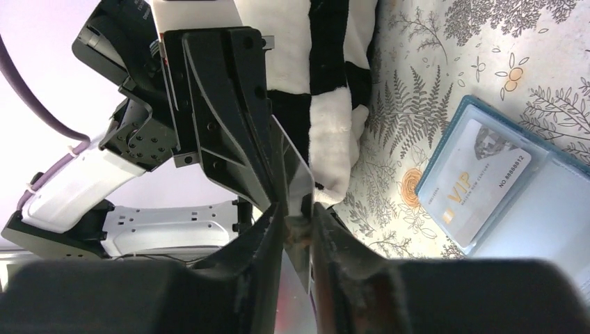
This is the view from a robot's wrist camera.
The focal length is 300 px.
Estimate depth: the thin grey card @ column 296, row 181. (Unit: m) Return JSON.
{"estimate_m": 0.185}

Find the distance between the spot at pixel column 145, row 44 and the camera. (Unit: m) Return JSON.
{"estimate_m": 0.242}

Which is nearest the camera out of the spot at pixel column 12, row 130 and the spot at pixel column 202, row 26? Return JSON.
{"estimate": "spot at pixel column 202, row 26"}

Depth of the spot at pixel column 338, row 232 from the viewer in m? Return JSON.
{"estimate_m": 0.101}

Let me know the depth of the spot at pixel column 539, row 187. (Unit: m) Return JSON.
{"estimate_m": 0.179}

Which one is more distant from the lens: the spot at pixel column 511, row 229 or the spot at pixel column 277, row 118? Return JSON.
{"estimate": "spot at pixel column 277, row 118"}

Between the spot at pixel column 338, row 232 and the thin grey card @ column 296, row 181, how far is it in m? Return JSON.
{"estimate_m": 0.087}

